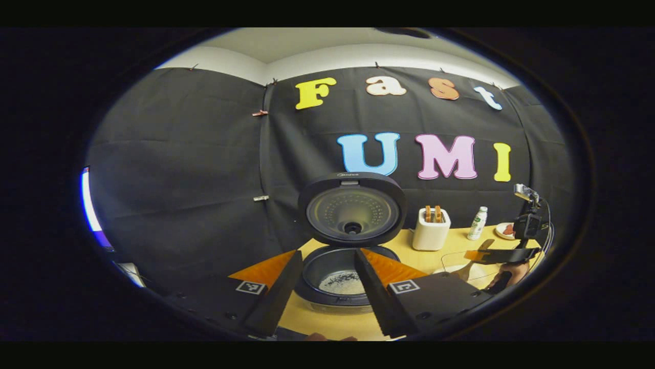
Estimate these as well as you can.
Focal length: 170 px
camera-nearest of the open black rice cooker at 351,241 and the spot at 216,157 = The open black rice cooker at 351,241.
distance from the spot at 245,144 to the open black rice cooker at 351,241 = 908 mm.
distance from camera to the spot at 279,151 = 1016 mm.
